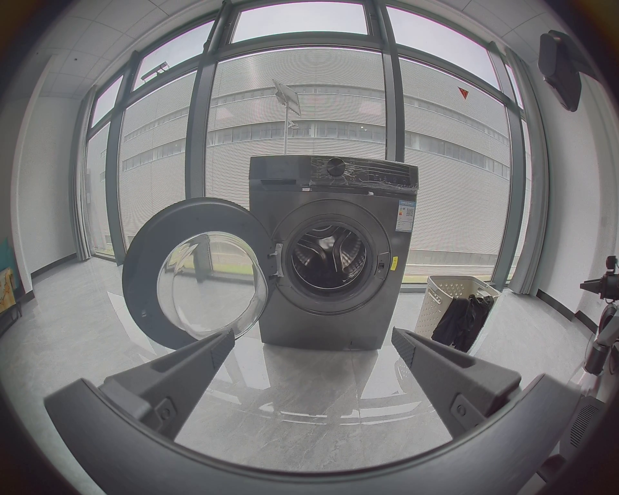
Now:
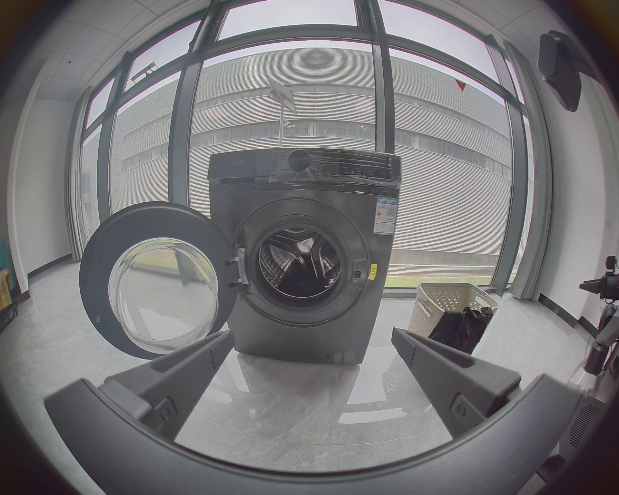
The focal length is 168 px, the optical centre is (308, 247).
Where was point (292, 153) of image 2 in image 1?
[330, 160]
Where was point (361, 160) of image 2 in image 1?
[386, 169]
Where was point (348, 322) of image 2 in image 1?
[371, 309]
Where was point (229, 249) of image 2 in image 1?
[271, 243]
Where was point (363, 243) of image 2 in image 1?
[386, 238]
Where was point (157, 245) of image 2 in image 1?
[210, 238]
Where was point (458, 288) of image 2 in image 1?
[462, 281]
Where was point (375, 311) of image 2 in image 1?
[394, 300]
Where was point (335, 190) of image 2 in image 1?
[366, 194]
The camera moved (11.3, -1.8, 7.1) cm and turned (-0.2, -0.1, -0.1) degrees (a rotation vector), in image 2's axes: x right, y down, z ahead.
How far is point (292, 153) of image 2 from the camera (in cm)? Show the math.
Same point in image 1: (330, 160)
Lens distortion: too large to triangulate
Estimated depth ≈ 42.9 cm
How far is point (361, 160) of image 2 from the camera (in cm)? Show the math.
Same point in image 1: (386, 169)
Lens distortion: too large to triangulate
Estimated depth ≈ 41.8 cm
